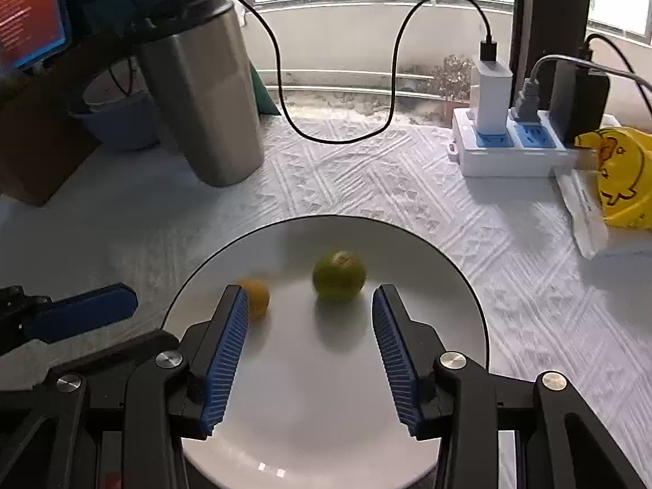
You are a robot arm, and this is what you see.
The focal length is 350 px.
check: width of the green fruit seen at <339, 274> < 2 cm? (Y/N)
=> N
Tell me how far it is between the white plate seen at <452, 278> and the green fruit seen at <339, 274>. Use cm. Digits only.
=> 6.5
Is the steel tumbler nearer the camera than the small orange-brown fruit seen at <258, 296>, or is it the reverse?
=> small orange-brown fruit
Range to the green fruit seen at <339, 274> (cm)? Digits only.
=> 19.5
